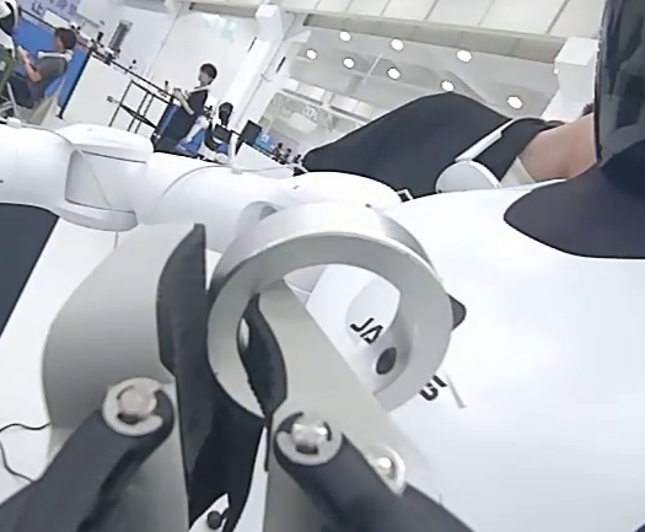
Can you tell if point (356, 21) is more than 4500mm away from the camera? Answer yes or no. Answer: Yes.
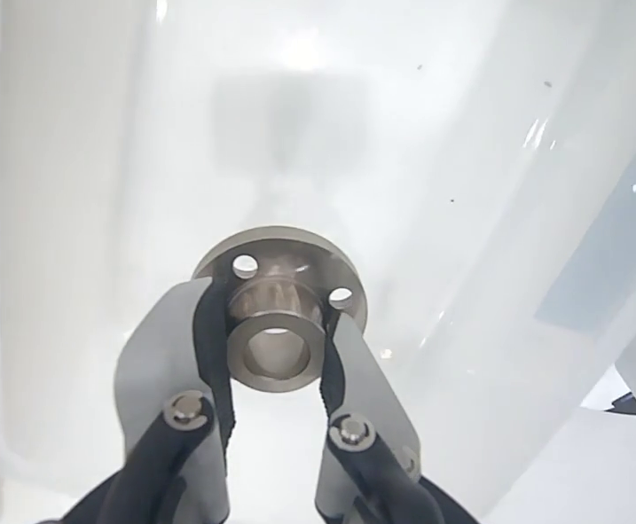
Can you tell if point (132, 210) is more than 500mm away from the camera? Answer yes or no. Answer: No.
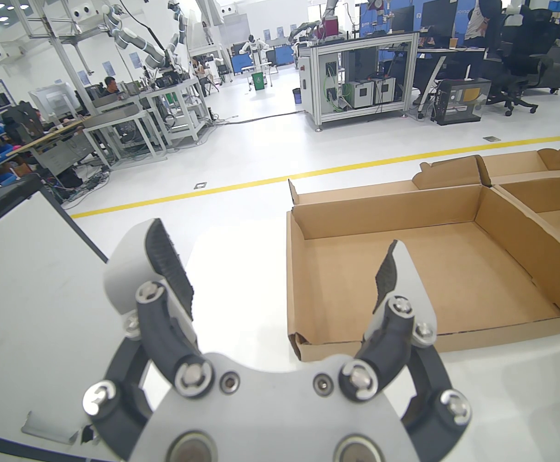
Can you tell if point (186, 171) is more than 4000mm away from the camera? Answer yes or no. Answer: No.
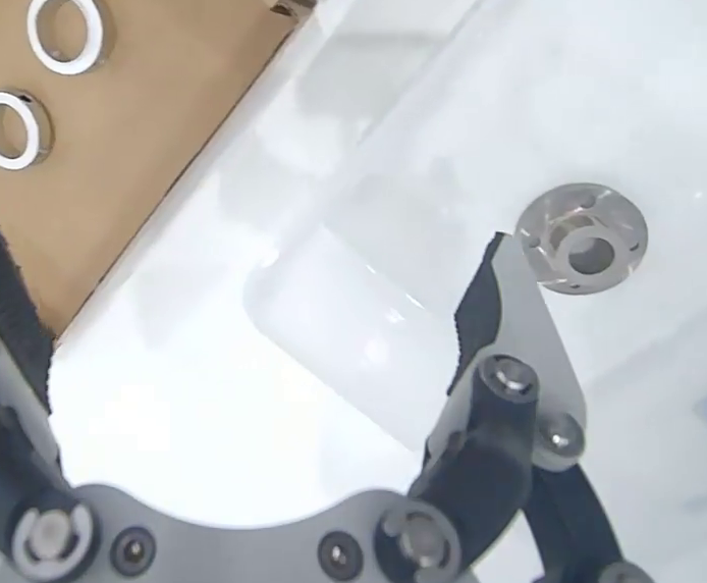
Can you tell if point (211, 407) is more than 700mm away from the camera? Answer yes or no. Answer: No.
